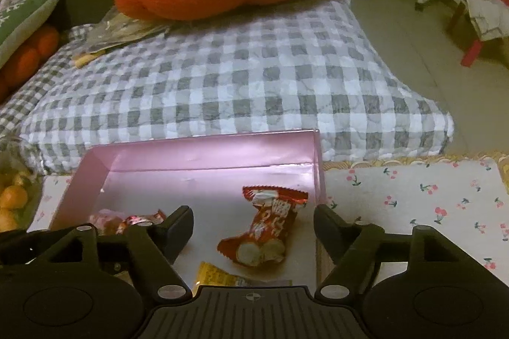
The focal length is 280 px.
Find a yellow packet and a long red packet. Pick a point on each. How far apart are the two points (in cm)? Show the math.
Yellow packet: pixel (220, 276), depth ≈ 19.1 cm
Long red packet: pixel (268, 226), depth ≈ 19.7 cm
Offset in the image plane ≈ 5.3 cm
Depth offset = 19.7 - 19.1 = 0.6 cm
Straight-line distance = √(offset in the image plane² + depth offset²) = √(5.3² + 0.6²) = 5.3 cm
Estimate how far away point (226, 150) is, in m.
0.265
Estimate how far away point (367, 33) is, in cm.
109.7
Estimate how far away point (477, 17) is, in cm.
65.9
